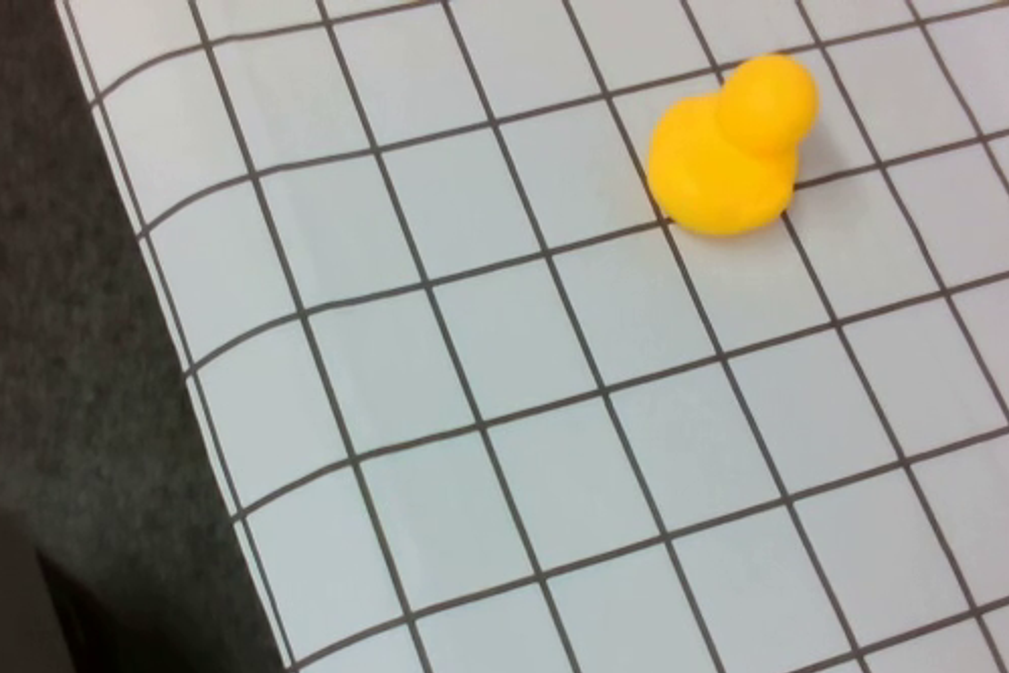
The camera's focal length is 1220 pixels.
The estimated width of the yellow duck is 44 millimeters.
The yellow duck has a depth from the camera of 376 millimeters.
